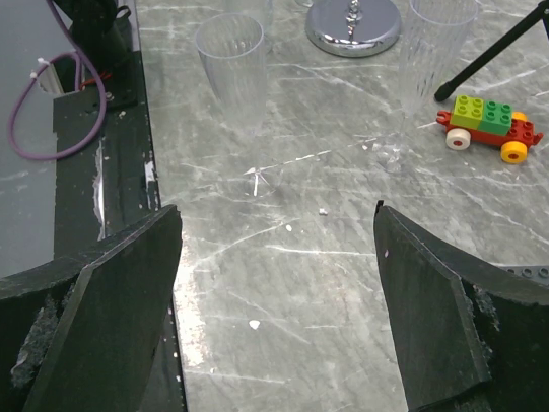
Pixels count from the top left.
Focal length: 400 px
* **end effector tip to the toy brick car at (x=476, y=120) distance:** 15.2 inches
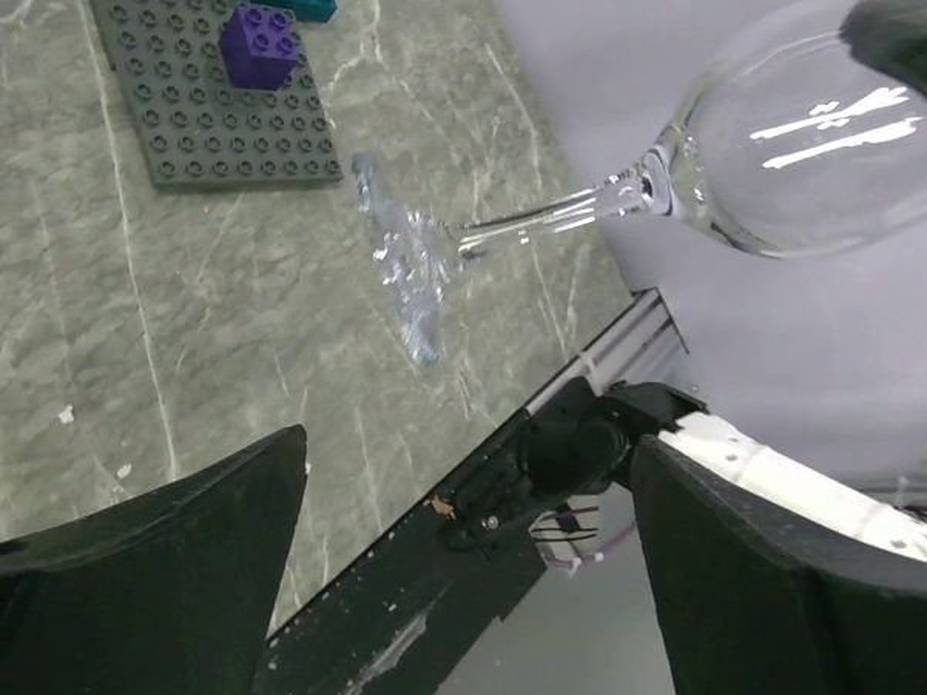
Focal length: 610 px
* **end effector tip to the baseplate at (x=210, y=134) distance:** 13.1 inches
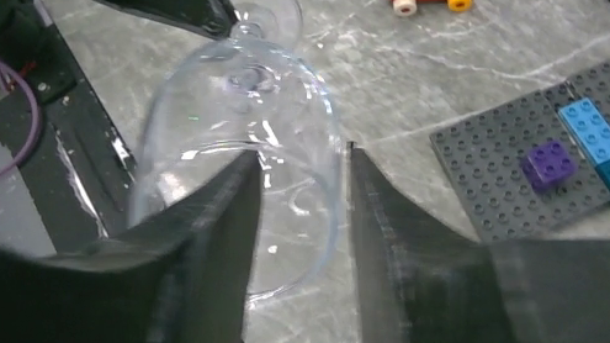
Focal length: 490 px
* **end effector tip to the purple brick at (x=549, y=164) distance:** 14.0 inches
